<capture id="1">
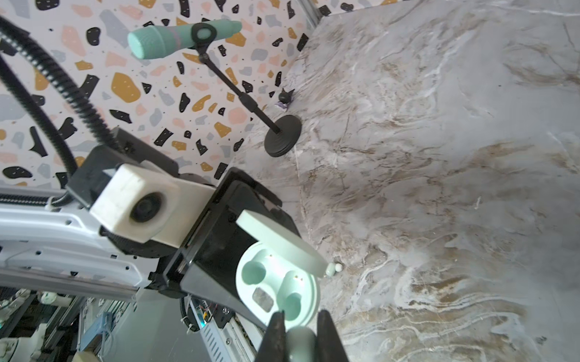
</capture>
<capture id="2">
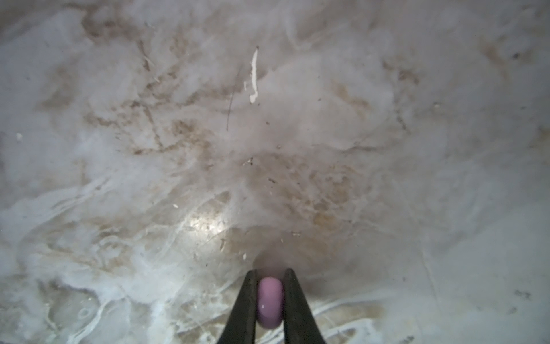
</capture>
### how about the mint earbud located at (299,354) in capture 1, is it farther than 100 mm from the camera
Nope

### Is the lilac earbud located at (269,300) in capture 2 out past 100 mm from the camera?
Nope

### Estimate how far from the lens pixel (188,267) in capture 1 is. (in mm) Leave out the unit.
181

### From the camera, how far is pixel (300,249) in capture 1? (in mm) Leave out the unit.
121

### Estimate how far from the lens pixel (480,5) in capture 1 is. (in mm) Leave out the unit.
442

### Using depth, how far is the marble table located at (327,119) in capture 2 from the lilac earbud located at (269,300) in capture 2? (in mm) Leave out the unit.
73

